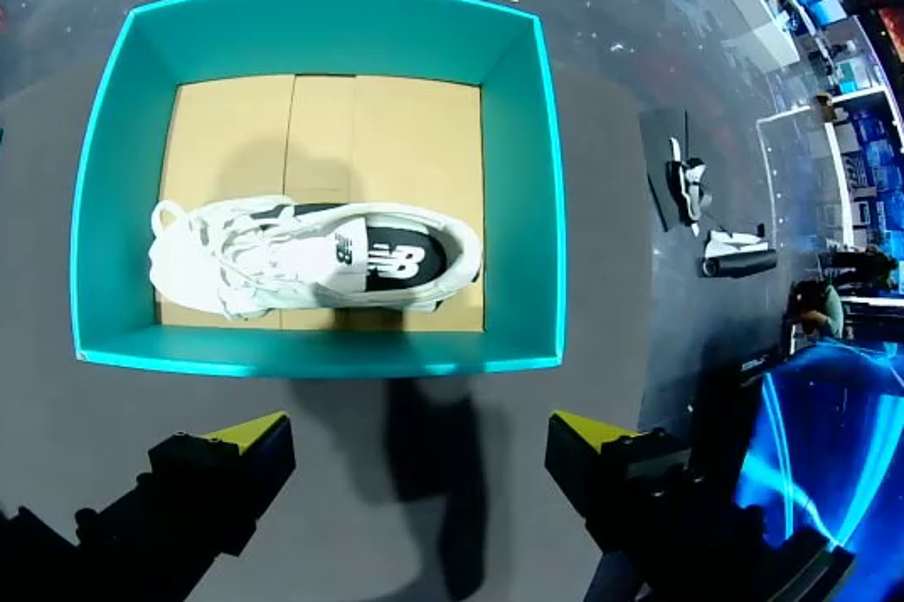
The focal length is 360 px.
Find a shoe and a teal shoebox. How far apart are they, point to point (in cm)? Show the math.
Shoe: at (241, 258), depth: about 24.6 cm
Teal shoebox: at (280, 29), depth: about 24.2 cm
Difference in the image plane: about 21.3 cm
Depth difference = 24.6 - 24.2 = 0.4 cm
Total distance = sqrt(difference in the image plane^2 + depth difference^2) = sqrt(21.3^2 + 0.4^2) = 21.3 cm
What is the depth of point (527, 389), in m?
0.399
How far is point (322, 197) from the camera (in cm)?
33.8
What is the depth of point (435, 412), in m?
0.375
